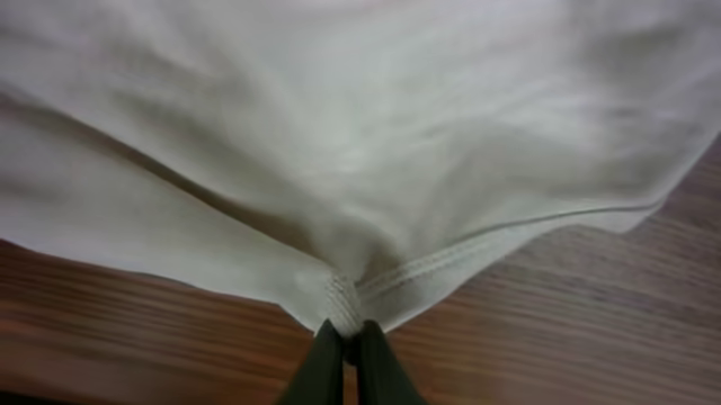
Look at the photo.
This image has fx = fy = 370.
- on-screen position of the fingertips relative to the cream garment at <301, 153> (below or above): Below.
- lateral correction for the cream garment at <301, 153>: Left.
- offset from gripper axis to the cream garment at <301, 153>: 1.8 centimetres left / 3.7 centimetres up.
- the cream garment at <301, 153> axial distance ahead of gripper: 4.0 centimetres.
